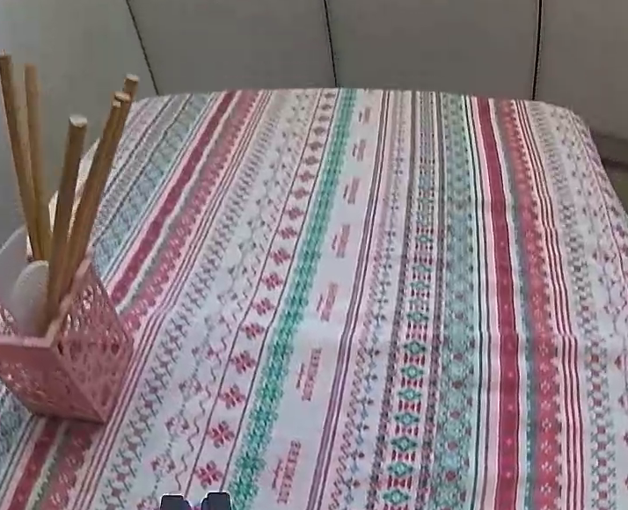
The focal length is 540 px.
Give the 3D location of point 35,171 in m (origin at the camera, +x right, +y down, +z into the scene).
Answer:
(-0.164, -0.058, 0.297)

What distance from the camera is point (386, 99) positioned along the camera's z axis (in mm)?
634

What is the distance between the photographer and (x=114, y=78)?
98.9 cm

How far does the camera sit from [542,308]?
1.300 ft

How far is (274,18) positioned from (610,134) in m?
0.718

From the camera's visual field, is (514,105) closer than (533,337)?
No

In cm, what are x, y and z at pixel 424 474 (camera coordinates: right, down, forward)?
(7.0, 12.7, 30.2)

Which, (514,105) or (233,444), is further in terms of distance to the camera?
(514,105)

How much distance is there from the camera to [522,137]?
0.564 m

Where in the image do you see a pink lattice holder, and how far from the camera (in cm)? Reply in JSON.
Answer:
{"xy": [53, 346], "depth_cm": 27.5}

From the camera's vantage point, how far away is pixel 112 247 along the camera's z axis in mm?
478

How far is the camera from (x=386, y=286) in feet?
1.381

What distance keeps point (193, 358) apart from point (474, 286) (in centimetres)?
22.3

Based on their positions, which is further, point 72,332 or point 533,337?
point 533,337

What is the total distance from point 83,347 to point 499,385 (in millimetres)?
272

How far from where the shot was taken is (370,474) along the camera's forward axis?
305 millimetres

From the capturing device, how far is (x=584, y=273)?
16.45 inches

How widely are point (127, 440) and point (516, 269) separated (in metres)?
0.326
